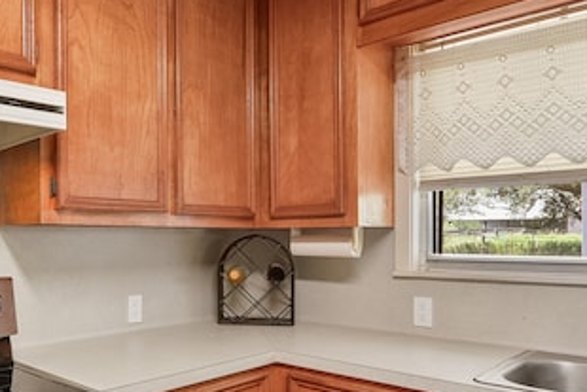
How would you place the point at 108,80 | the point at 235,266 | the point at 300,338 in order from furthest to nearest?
the point at 235,266
the point at 300,338
the point at 108,80

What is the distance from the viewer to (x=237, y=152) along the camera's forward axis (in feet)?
7.34

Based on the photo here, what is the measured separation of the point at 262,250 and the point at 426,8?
1171 millimetres

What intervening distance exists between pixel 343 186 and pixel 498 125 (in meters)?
0.53

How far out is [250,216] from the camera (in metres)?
2.29

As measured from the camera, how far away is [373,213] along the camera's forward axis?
7.14 ft

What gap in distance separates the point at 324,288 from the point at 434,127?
30.5 inches

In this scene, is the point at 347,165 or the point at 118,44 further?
the point at 347,165

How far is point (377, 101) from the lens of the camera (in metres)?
2.22

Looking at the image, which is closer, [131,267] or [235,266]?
[131,267]

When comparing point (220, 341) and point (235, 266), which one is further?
point (235, 266)

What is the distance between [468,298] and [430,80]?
801 mm

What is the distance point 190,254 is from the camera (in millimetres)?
2379

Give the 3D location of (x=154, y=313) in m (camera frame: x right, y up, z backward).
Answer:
(-0.58, -0.48, -2.18)

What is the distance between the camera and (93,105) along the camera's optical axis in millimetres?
1663

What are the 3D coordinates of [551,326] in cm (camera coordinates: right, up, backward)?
(80, -43, -197)

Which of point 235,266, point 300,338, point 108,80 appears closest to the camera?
point 108,80

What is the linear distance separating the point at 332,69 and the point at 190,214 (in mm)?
752

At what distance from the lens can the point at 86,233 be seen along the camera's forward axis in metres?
1.93

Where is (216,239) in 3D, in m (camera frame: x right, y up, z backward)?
(-0.37, -0.20, -2.54)

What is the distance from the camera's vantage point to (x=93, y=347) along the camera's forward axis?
68.4 inches

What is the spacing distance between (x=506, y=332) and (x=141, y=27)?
5.29 ft

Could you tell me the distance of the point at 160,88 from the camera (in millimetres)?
1907
